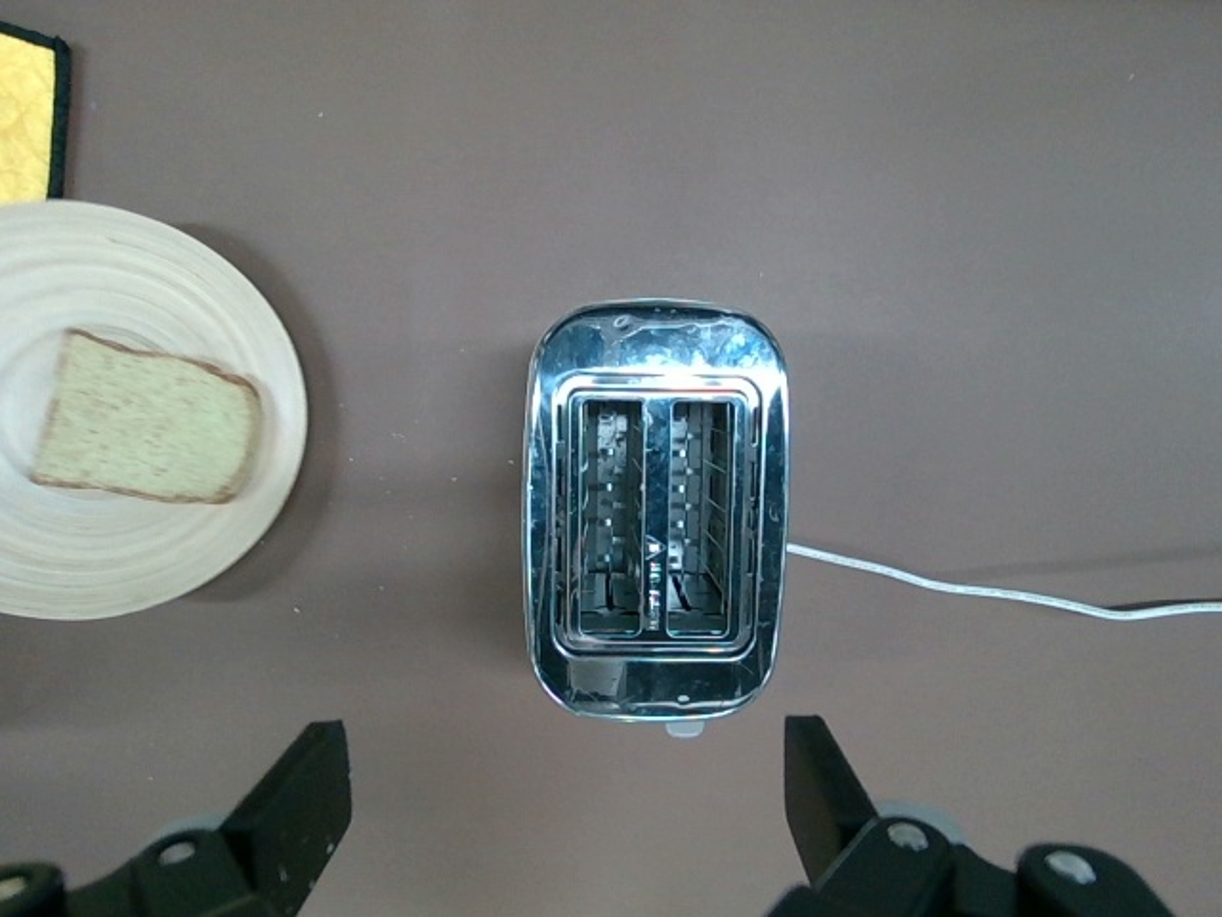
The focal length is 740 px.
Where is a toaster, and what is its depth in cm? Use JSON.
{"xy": [653, 507], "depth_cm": 43.5}
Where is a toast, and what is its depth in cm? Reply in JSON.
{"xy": [149, 444], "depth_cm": 58.5}
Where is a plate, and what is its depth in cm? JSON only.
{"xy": [115, 554], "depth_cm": 59.1}
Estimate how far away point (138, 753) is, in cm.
62.5
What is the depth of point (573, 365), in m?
0.422
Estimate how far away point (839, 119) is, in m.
0.591
